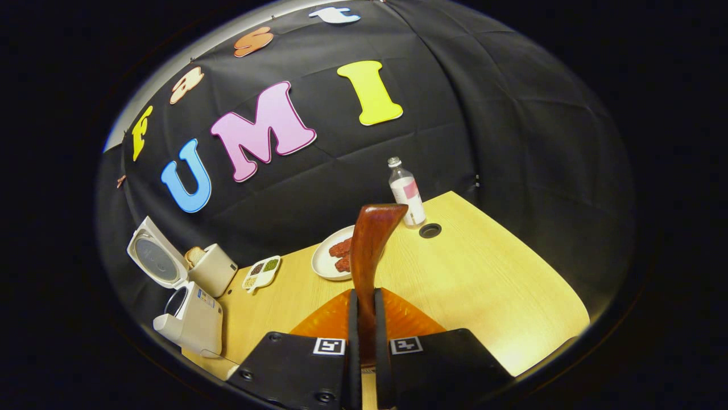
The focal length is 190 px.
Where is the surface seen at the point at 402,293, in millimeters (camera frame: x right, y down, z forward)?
(64, 162, 274)

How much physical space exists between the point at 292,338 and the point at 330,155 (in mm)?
580

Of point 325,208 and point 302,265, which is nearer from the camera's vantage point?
point 302,265

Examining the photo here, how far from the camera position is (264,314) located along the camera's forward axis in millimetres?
333

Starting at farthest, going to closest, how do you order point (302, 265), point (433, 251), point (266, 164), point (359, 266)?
point (266, 164) → point (302, 265) → point (433, 251) → point (359, 266)

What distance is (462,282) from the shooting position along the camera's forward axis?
237mm

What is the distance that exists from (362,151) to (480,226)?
1.439ft

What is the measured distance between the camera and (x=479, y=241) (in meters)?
0.294

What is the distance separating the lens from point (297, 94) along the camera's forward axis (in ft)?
1.518

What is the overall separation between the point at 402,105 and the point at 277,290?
30.11 inches

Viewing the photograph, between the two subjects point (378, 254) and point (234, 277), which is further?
point (234, 277)

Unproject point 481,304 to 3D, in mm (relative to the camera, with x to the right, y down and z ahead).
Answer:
(165, 154, 184)

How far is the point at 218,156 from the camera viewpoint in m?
0.496

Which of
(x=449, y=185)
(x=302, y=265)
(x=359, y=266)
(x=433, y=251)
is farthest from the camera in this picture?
(x=449, y=185)

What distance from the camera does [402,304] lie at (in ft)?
0.359

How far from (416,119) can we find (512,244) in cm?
53.4

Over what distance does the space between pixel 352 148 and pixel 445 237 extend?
1.379ft

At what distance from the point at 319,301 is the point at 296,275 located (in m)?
0.151

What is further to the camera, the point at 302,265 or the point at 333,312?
the point at 302,265

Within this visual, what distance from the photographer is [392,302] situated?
11.3 cm

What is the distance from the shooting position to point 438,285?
0.841ft

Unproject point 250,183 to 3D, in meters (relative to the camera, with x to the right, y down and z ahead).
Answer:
(-0.418, -0.108, 0.562)

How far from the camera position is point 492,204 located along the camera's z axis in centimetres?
65.2
